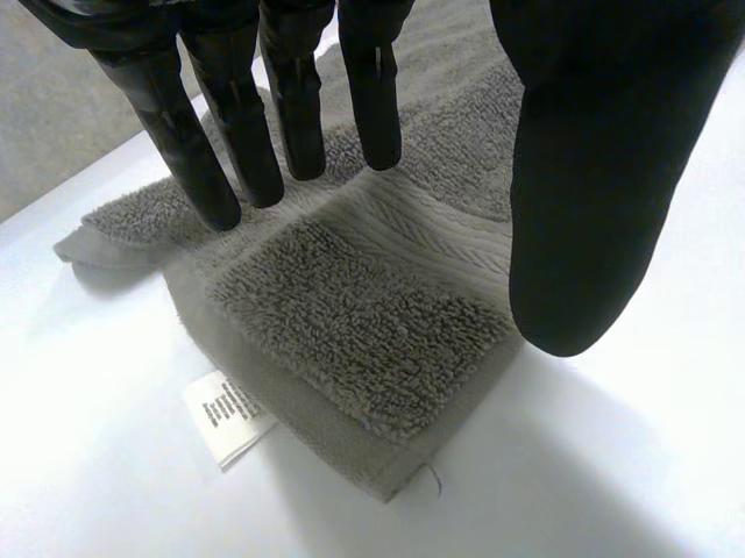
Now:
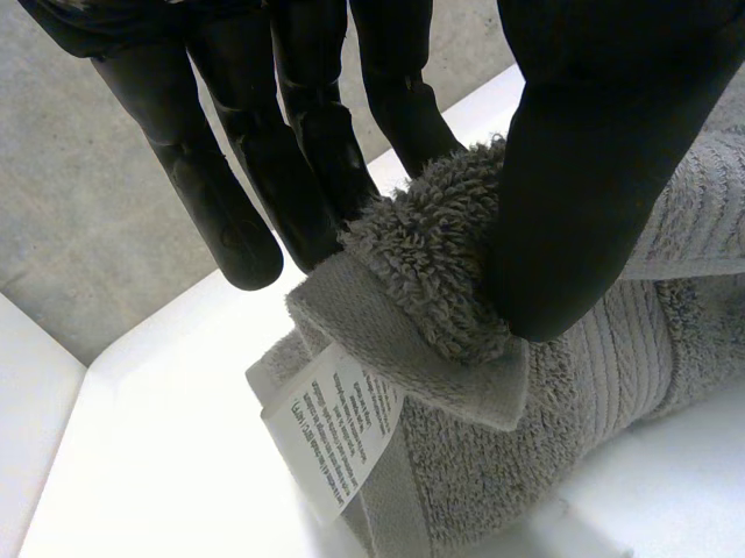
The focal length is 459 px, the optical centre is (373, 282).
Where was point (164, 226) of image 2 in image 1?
[32, 107]
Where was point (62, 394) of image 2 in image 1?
out of view
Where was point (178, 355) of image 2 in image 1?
[49, 235]
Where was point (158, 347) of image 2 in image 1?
[30, 231]
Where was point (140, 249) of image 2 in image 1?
[5, 132]
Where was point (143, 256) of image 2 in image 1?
[11, 140]
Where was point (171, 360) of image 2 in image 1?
[41, 241]
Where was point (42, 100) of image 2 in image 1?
out of view
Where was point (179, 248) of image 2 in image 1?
[54, 134]
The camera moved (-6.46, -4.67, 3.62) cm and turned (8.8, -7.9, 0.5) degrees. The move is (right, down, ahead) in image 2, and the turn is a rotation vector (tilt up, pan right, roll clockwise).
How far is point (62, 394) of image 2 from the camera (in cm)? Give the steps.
In image 1: out of view, so can't triangulate
Depth ~ 52.1 cm
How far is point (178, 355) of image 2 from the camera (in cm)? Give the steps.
In image 1: (49, 235)
Lens distortion: small
With the camera's turn undone = (49, 235) rotated by (-8.8, 7.9, -0.5) degrees = (137, 309)
Disparity in y = 309 - 355 = -46 px
Pixels from centre = 309 - 282 = 27 px
Depth = (focal length * move down - pixels from centre * move ahead) / disparity = (459 * (-4.67) - 27 * 3.62) / (-46) = (-2143.53 - 97.74) / (-46) = -2241.27 / (-46) = 48.7 cm
